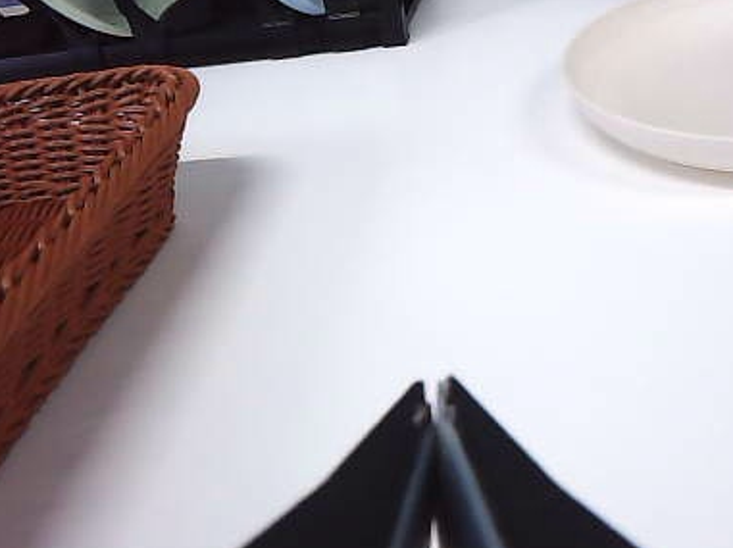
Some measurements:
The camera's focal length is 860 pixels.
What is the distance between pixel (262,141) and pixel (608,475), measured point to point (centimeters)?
about 30.9 centimeters
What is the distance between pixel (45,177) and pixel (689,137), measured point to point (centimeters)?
about 30.7 centimeters
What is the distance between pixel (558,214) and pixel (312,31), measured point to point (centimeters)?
about 28.5 centimeters
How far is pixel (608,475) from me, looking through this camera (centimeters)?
about 24.7 centimeters
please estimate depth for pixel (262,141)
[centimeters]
about 49.4 centimeters
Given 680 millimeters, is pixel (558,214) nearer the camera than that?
yes
